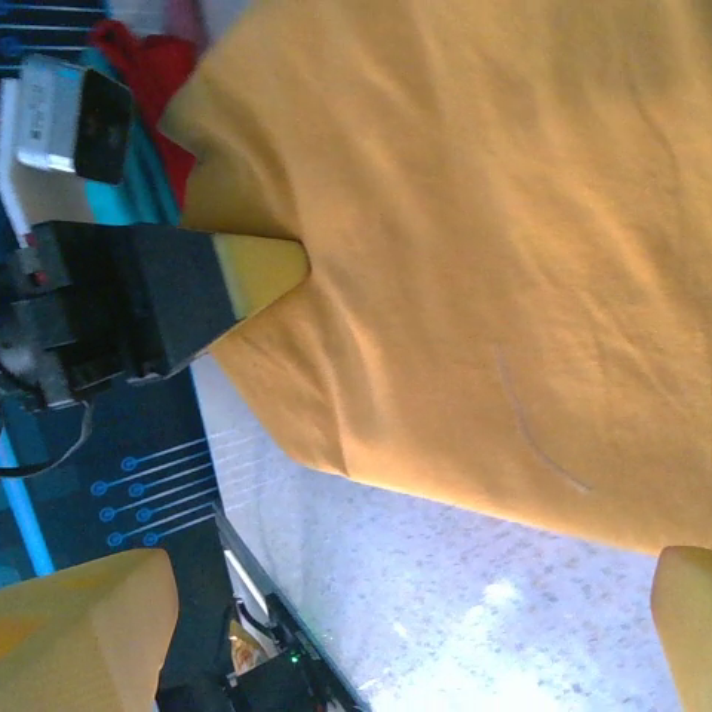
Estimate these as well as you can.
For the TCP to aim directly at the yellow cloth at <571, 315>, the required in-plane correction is 4.4 cm to the right and 1.3 cm up.
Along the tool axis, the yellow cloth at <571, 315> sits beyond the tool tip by 8.1 cm.
